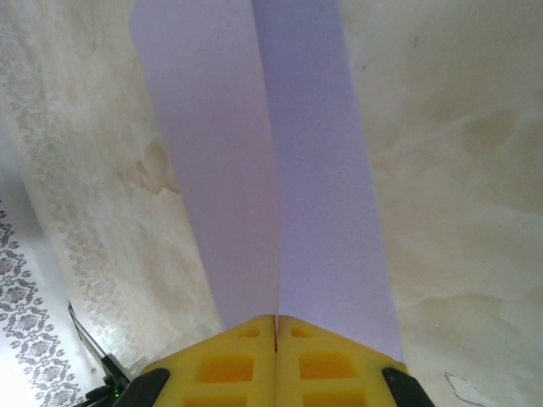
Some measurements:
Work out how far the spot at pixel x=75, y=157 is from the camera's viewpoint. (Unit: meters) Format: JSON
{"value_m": 0.281}
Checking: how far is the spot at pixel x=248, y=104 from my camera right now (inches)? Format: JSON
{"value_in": 4.3}
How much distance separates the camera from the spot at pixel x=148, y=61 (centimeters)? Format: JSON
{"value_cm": 14.7}
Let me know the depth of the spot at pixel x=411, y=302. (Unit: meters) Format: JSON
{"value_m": 0.090}
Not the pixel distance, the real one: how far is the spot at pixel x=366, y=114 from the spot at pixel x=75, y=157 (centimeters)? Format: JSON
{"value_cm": 27.6}
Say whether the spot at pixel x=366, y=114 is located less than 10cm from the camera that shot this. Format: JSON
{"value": true}
